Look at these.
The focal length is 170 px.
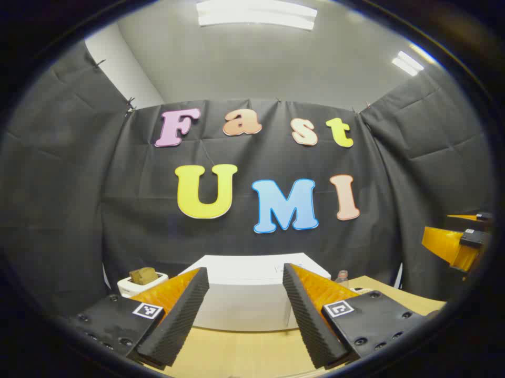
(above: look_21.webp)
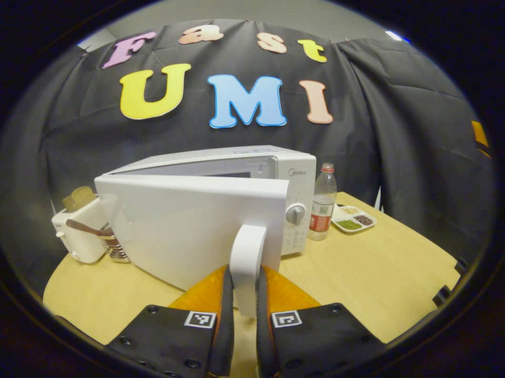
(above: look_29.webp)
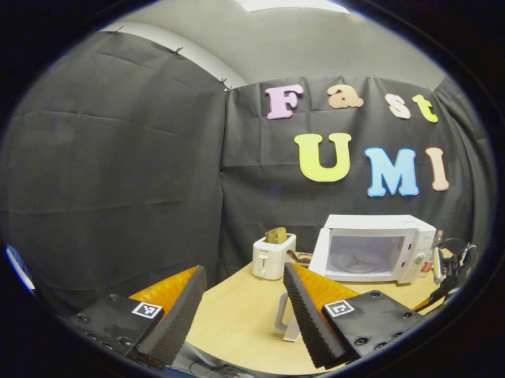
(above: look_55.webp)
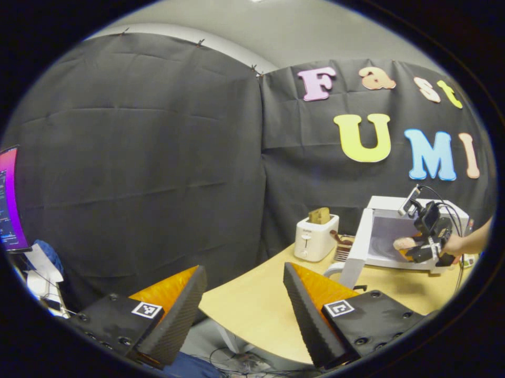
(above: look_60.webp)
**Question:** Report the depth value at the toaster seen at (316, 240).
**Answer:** approx. 23.3 inches

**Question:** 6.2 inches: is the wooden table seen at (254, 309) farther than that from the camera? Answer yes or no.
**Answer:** yes

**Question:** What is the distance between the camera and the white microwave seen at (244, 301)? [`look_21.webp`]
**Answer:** approx. 14.2 inches

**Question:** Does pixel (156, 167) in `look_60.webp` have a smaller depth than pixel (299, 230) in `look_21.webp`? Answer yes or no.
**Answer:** yes

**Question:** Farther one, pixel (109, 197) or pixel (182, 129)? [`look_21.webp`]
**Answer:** pixel (182, 129)

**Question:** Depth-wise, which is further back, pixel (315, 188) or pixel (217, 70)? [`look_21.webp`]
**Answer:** pixel (217, 70)

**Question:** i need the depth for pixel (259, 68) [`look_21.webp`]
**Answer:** approx. 70.5 inches

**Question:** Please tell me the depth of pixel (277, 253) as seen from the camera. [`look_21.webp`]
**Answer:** approx. 33.7 inches

